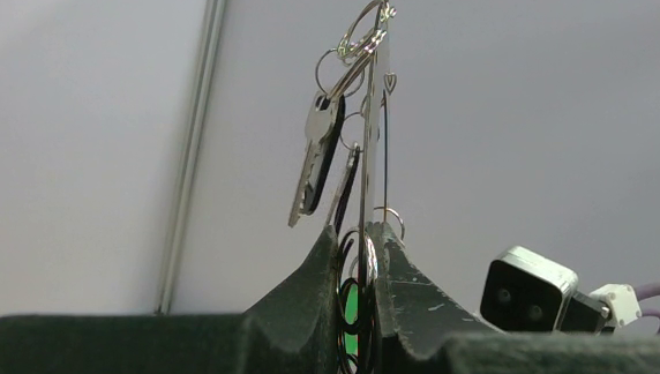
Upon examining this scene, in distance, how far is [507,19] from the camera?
80.3 cm

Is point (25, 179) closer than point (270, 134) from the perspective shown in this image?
Yes

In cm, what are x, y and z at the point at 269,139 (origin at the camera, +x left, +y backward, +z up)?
(12.1, -101.5, 9.7)

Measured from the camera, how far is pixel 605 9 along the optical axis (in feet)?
2.431

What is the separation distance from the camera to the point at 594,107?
2.505 feet

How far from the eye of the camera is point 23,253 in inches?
32.56

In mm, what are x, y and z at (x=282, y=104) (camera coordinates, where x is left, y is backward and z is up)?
(94, -994, 165)

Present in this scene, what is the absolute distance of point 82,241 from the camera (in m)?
0.921

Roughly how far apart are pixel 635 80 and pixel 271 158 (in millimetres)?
663

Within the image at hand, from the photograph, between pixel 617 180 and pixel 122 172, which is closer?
pixel 617 180

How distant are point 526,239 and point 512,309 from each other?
608mm

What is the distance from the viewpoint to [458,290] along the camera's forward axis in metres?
0.890

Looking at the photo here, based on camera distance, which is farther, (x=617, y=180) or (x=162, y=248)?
(x=162, y=248)

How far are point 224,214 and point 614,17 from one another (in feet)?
2.676

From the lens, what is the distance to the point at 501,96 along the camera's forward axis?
821 mm

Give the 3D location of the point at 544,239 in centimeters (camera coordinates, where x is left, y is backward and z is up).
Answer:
(-36.0, -81.9, -8.8)

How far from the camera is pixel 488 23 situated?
81.5 centimetres

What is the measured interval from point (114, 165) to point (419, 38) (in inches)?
23.61

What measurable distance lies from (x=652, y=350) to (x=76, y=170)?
944mm

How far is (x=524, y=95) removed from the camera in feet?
2.642

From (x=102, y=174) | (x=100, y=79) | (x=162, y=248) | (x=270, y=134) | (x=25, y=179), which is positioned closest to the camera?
(x=25, y=179)

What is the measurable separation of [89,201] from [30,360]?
0.955 m

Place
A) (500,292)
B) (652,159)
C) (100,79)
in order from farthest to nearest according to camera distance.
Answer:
(100,79) > (652,159) > (500,292)
